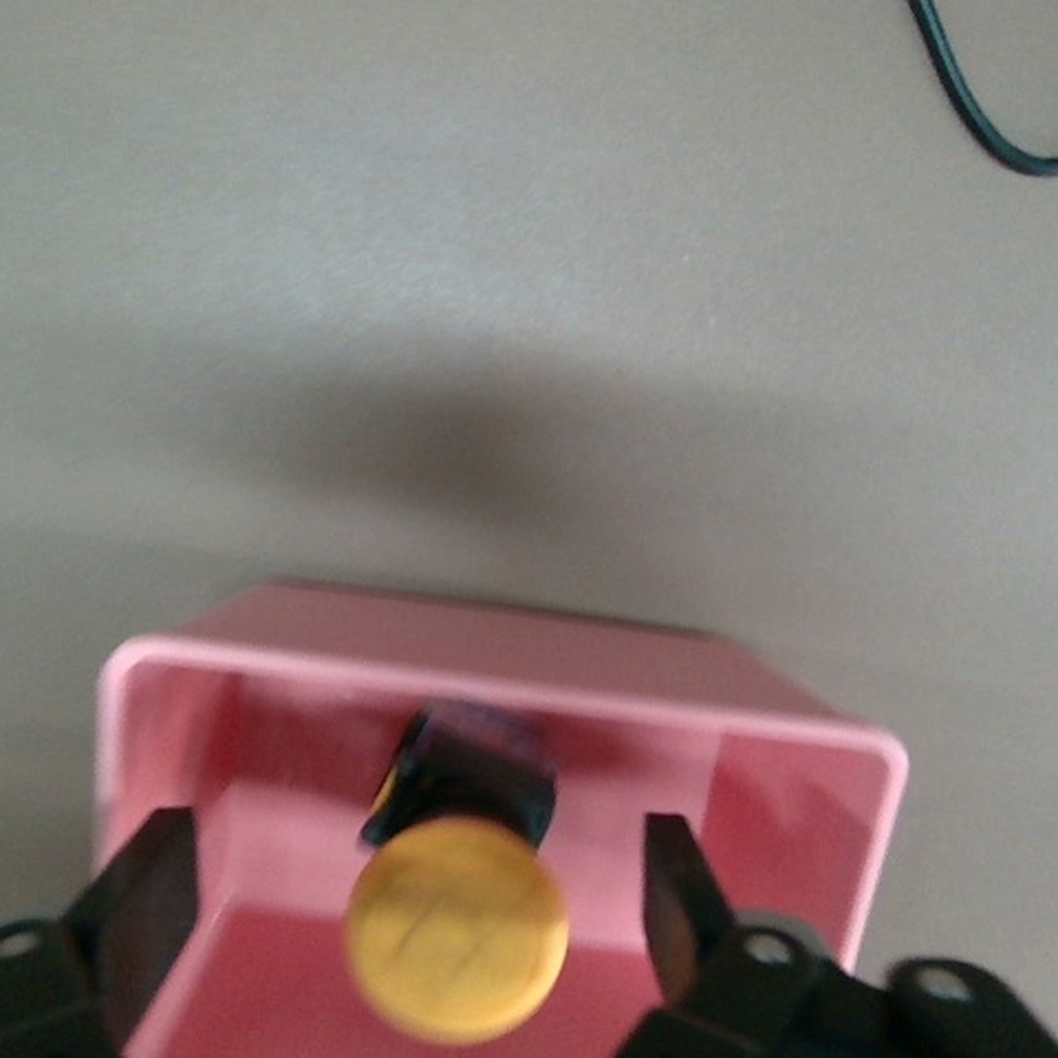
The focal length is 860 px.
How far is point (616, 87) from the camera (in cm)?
20.3
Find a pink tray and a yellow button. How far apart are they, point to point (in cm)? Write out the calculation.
Pink tray: pixel (261, 715), depth ≈ 22.5 cm
Yellow button: pixel (457, 913), depth ≈ 14.7 cm
Gap in the image plane ≈ 5.7 cm
Depth gap = 22.5 - 14.7 = 7.8 cm
Total distance = sqrt(gap in the image plane^2 + depth gap^2) = sqrt(5.7^2 + 7.8^2) = 9.7 cm
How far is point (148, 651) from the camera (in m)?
0.149
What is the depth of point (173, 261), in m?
0.207
